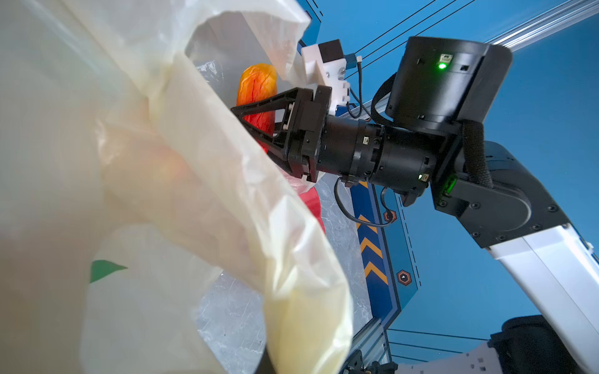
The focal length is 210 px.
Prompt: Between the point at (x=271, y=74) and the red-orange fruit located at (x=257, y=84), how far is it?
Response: 19 millimeters

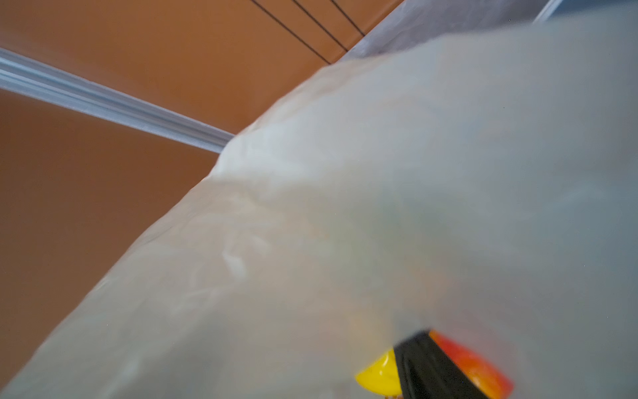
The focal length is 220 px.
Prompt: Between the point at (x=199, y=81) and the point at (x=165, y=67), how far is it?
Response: 56 millimeters

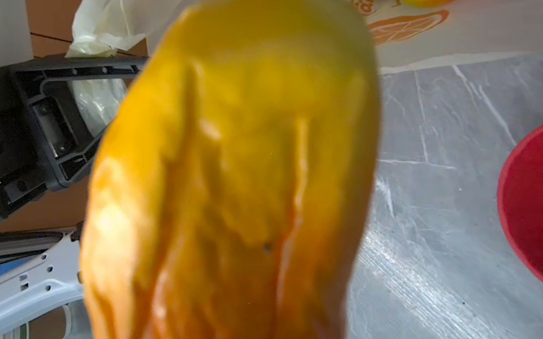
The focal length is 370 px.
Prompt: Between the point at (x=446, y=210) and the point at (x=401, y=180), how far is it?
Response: 39 millimeters

